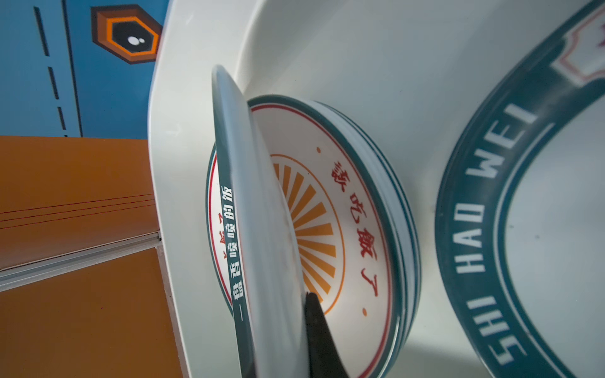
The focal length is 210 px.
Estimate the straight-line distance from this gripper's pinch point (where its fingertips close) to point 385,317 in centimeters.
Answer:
4.4

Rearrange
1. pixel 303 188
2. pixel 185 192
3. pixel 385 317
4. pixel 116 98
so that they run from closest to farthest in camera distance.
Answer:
pixel 385 317, pixel 303 188, pixel 116 98, pixel 185 192

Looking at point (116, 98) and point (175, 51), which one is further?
point (116, 98)

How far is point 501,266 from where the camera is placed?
3.56 inches

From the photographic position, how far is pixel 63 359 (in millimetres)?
544

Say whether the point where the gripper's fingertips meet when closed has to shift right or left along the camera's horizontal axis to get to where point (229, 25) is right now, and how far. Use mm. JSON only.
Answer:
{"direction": "left", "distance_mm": 45}

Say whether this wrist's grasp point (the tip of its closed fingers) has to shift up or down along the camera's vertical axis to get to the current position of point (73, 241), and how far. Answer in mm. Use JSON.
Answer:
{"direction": "down", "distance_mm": 84}

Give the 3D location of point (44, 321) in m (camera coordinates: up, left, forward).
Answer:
(-0.336, 0.649, 0.548)

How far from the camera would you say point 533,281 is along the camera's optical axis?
86mm

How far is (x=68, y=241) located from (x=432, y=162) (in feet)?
2.436

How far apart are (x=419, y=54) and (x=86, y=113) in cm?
27.2

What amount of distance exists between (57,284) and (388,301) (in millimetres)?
876

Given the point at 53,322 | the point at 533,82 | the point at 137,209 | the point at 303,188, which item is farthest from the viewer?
the point at 53,322

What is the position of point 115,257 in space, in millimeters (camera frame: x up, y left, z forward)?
(-221, 571, 671)

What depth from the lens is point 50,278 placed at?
0.580 m

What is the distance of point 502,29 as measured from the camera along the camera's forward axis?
90mm

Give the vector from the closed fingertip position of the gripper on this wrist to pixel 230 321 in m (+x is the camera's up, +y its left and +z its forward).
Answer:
(-0.095, 0.071, 0.143)

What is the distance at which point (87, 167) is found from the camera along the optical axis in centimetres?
27.2

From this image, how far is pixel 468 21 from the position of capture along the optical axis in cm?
9.7

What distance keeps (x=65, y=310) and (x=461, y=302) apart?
890mm

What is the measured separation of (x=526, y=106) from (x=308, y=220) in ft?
0.373

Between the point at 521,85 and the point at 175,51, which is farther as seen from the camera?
the point at 175,51

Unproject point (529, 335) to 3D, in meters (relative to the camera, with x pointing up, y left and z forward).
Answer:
(-0.059, -0.096, 0.087)

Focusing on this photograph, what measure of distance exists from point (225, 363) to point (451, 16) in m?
0.314

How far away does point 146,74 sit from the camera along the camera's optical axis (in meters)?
0.181

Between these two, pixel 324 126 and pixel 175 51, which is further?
pixel 175 51

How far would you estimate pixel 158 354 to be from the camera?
0.641 meters
